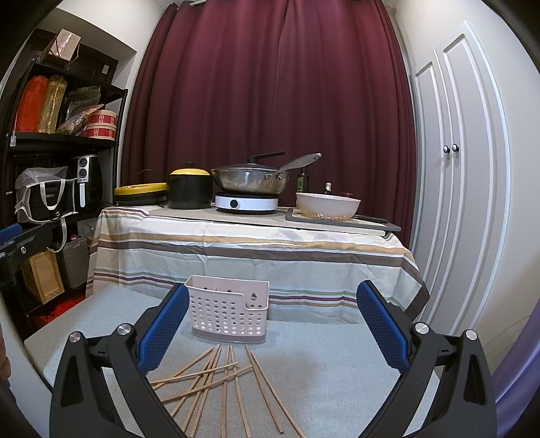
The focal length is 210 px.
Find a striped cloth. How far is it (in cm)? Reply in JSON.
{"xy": [314, 271], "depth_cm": 58.6}
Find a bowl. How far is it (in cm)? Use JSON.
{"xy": [316, 206], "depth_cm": 64.6}
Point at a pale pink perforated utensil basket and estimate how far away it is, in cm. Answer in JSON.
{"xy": [227, 309], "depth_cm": 41.1}
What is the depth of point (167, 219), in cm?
68.1
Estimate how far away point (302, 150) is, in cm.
102.3
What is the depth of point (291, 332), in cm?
48.1
